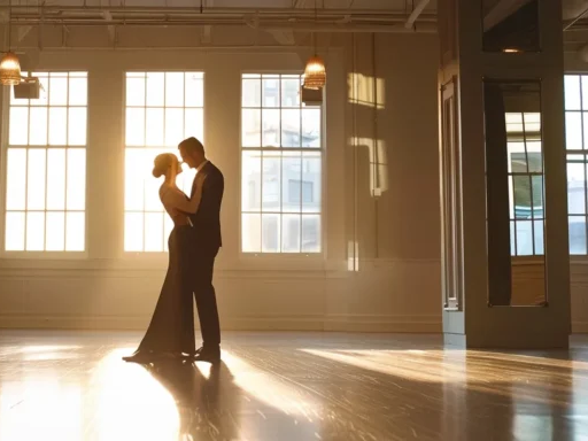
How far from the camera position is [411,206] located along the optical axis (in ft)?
42.5

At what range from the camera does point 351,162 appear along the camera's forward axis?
12.9 m

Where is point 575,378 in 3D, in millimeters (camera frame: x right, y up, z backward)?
(1317, -745, -4592)

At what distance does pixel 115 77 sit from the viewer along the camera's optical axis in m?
12.8

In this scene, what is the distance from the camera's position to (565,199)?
7862 millimetres

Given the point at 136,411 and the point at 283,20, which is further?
the point at 283,20

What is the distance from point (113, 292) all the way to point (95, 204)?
4.03 ft

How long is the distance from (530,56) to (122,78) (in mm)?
6507

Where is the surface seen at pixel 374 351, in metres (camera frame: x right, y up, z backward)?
(0.60, -1.00, -7.18)

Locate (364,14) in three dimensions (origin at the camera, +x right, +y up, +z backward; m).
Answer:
(0.90, 2.66, -12.22)

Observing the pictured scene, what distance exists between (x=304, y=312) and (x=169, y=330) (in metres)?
7.41

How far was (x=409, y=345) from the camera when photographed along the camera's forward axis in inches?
336

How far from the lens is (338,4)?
12.0m

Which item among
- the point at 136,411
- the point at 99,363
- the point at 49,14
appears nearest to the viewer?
the point at 136,411

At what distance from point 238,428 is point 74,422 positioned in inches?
18.2

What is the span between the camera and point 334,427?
2543 mm

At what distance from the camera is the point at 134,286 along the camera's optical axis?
12508 mm

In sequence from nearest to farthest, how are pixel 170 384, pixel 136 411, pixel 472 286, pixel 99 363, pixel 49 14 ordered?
1. pixel 136 411
2. pixel 170 384
3. pixel 99 363
4. pixel 472 286
5. pixel 49 14

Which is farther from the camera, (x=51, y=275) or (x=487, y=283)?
(x=51, y=275)

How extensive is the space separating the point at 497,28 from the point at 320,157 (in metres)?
5.35

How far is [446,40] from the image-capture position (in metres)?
8.43

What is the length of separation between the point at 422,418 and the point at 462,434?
14.5 inches

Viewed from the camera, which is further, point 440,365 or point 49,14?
point 49,14
